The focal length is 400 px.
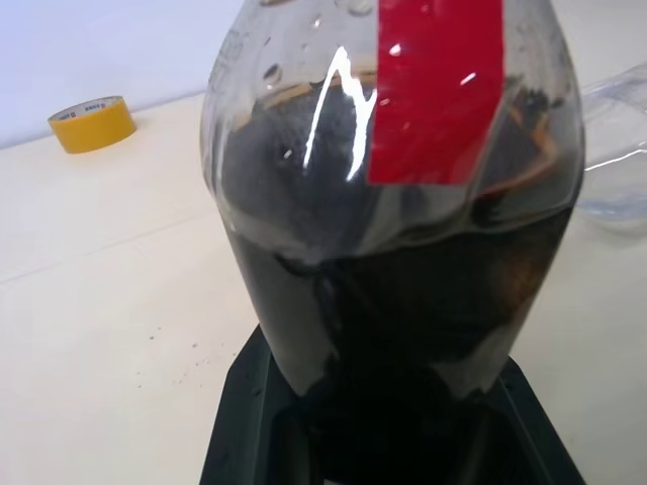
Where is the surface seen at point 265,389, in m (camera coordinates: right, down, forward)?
(-0.010, 0.024, 0.065)

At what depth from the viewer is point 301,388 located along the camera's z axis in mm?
63

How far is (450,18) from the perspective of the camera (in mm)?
89

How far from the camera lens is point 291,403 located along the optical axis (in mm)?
63

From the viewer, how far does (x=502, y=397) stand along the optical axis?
0.220 ft

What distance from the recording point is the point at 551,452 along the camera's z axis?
2.31 inches

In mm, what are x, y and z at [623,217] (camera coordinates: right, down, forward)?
(151, -14, 199)

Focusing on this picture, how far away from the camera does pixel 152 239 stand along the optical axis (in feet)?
0.87

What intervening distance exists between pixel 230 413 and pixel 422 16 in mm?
70

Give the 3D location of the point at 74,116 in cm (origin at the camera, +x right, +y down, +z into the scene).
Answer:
(-30.5, -15.7, 47.9)

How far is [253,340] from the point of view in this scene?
7.8cm

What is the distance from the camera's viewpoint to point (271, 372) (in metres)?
0.07

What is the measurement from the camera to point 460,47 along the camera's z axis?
0.08 m
